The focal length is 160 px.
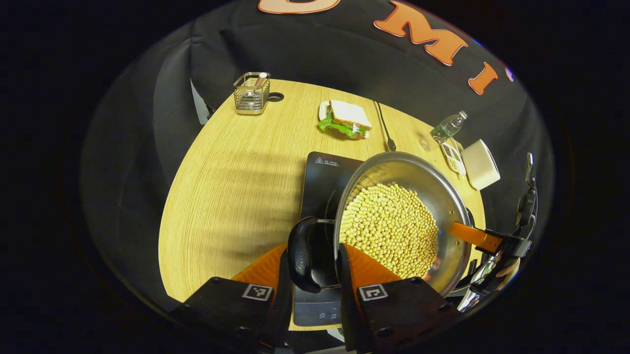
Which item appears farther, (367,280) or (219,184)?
(219,184)

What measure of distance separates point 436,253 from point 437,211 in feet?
0.296

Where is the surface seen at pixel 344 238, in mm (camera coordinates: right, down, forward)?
(34, 78, 170)

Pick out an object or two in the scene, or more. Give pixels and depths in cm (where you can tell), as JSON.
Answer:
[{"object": "steel pot", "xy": [423, 182], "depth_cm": 22.5}, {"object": "black induction cooktop", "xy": [320, 171]}]

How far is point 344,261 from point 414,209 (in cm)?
18.7

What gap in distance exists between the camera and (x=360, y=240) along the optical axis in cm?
17.5

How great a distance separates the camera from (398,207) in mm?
218

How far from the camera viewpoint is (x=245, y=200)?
0.238 meters

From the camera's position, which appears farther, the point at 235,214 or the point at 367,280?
the point at 235,214

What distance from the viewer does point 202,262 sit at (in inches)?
6.69

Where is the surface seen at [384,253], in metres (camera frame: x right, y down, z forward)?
(0.092, 0.111, 0.175)

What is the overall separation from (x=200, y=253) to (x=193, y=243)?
0.070ft

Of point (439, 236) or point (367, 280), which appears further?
point (439, 236)

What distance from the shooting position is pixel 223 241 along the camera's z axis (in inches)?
7.81

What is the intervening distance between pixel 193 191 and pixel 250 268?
0.720 ft

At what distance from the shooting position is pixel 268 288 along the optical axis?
0.212 ft

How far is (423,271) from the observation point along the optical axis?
0.167 m

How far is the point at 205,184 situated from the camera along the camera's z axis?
230 millimetres
